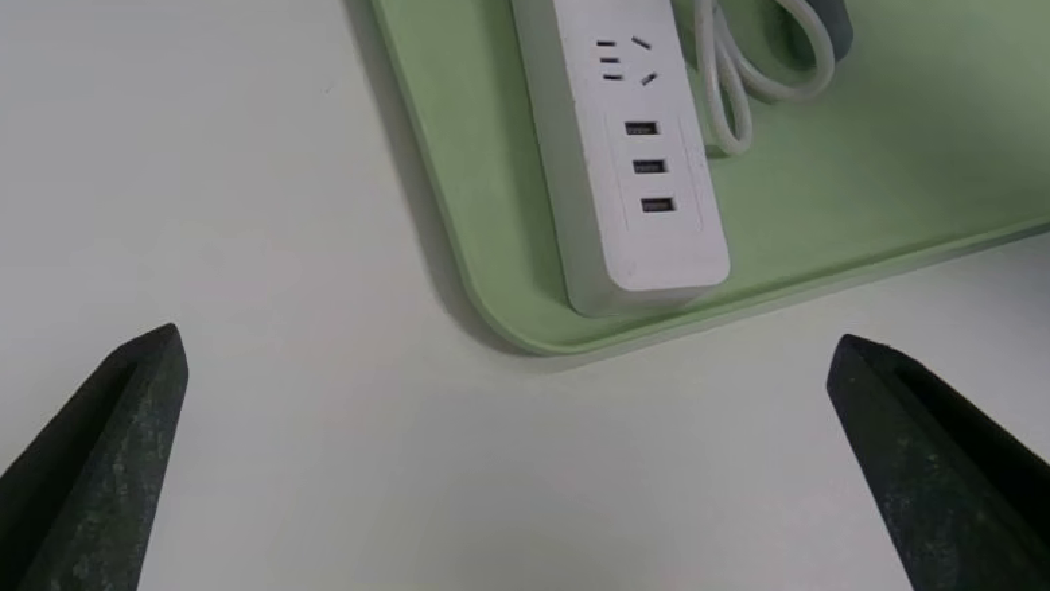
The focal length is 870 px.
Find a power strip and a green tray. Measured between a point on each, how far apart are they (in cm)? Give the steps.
Power strip: at (597, 32), depth ≈ 29.8 cm
Green tray: at (986, 127), depth ≈ 39.0 cm
Offset in the image plane ≈ 19.4 cm
Depth offset = 39.0 - 29.8 = 9.2 cm
Total distance = √(offset in the image plane² + depth offset²) = √(19.4² + 9.2²) = 21.5 cm
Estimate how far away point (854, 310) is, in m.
0.349
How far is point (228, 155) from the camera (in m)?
0.285
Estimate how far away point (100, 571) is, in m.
0.092
